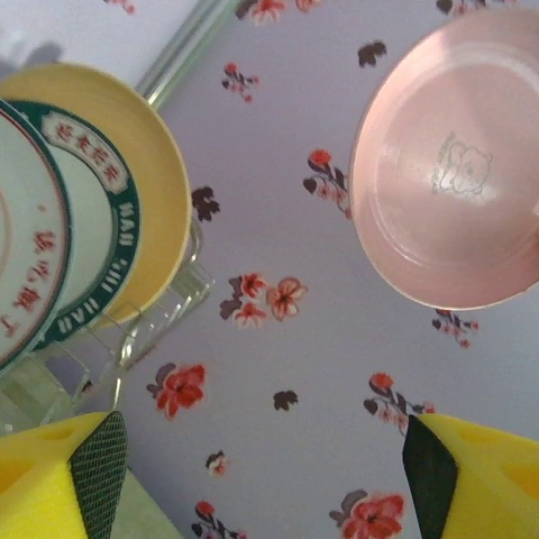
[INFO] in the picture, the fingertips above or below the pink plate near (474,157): below
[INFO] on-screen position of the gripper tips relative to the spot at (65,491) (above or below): above
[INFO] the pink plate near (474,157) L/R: right
